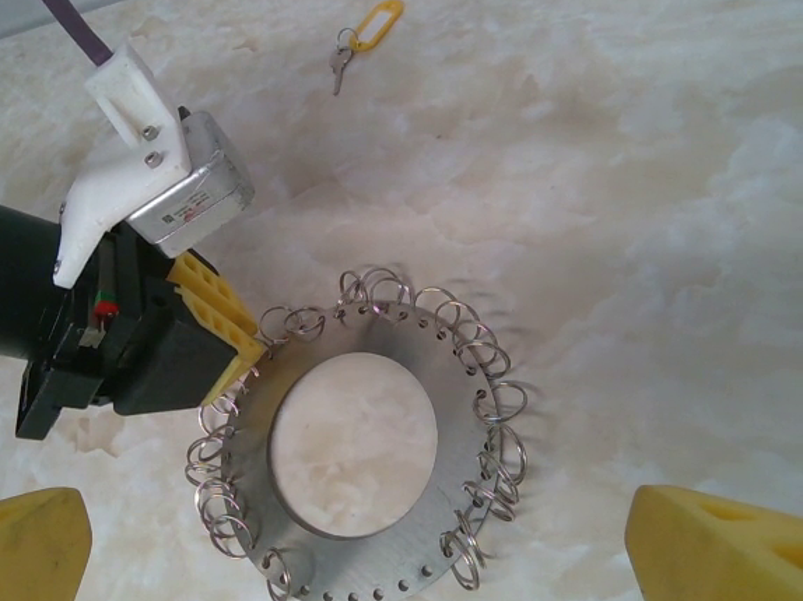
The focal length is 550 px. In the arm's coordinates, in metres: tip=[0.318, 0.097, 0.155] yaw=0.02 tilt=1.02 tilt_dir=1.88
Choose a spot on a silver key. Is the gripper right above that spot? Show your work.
Silver key: pixel (342, 56)
Where the gripper would land: (518, 565)
Error right in the image ≈ -0.071 m
Error up in the image ≈ 0.321 m
Image right, in the arm's axes = (cos(yaw), sin(yaw)) = (cos(0.02), sin(0.02)) = (1.000, 0.020)
Image up, in the arm's axes = (-sin(yaw), cos(yaw)) = (-0.020, 1.000)
Move = error right · image right + error up · image up = -0.071 · (1.000, 0.020) + 0.321 · (-0.020, 1.000) = (-0.077, 0.320) m
Target = tip + move = (0.318, 0.097) + (-0.077, 0.320) = (0.241, 0.417) m
Distance to move = √((-0.077)² + 0.320²) = 0.329 m
Lined up (within 0.02 m)? 0.329 ≥ 0.02, so no
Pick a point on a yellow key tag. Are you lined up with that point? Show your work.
Yellow key tag: pixel (378, 21)
Where the gripper would land: (518, 565)
Error right in the image ≈ -0.041 m
Error up in the image ≈ 0.340 m
Image right, in the arm's axes = (cos(yaw), sin(yaw)) = (cos(0.02), sin(0.02)) = (1.000, 0.020)
Image up, in the arm's axes = (-sin(yaw), cos(yaw)) = (-0.020, 1.000)
Move = error right · image right + error up · image up = -0.041 · (1.000, 0.020) + 0.340 · (-0.020, 1.000) = (-0.048, 0.339) m
Target = tip + move = (0.318, 0.097) + (-0.048, 0.339) = (0.270, 0.436) m
Distance to move = √((-0.048)² + 0.339²) = 0.342 m
Lined up (within 0.02 m)? 0.342 ≥ 0.02, so no
